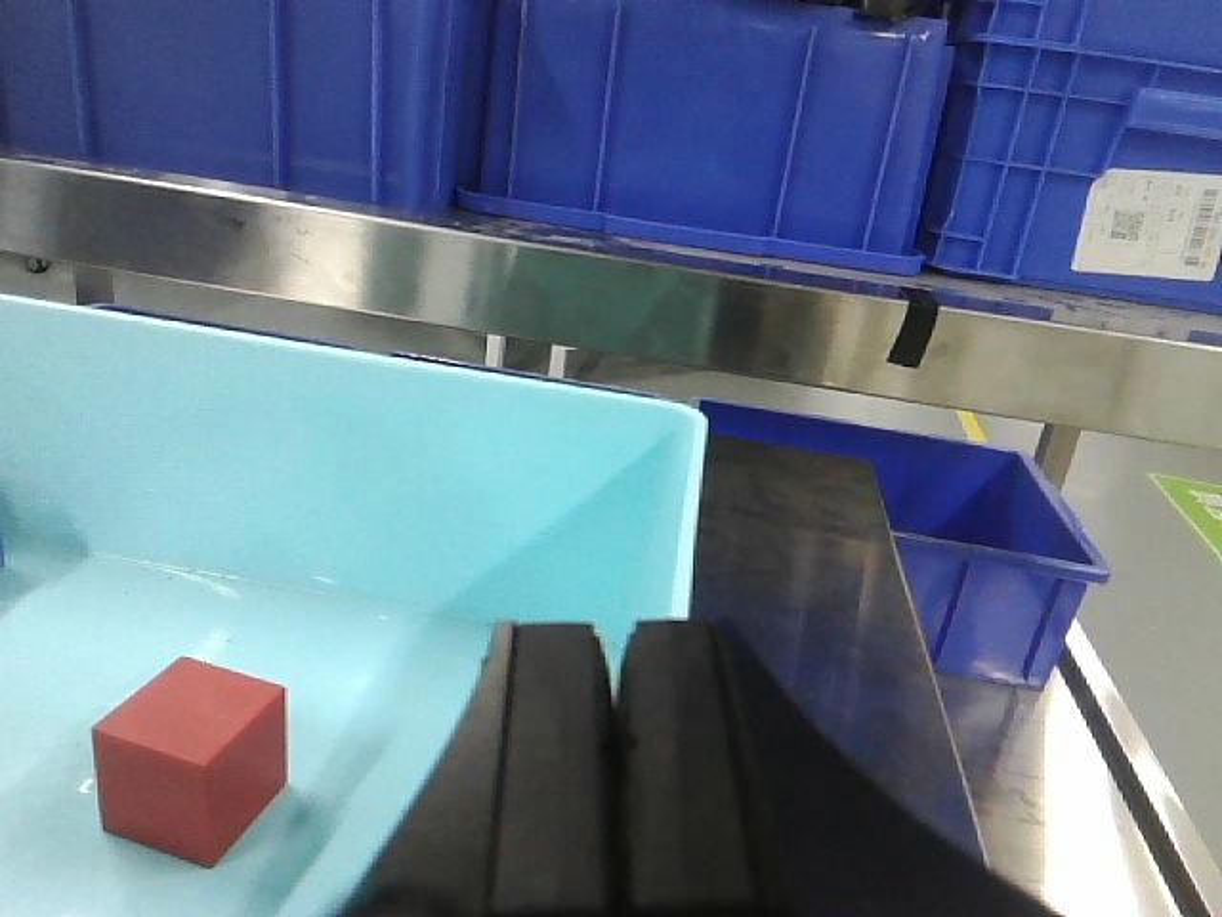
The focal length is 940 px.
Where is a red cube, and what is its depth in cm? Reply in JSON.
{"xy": [191, 759], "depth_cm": 23.5}
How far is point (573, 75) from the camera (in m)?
0.691
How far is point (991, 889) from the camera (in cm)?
6.9
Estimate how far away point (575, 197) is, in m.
0.716
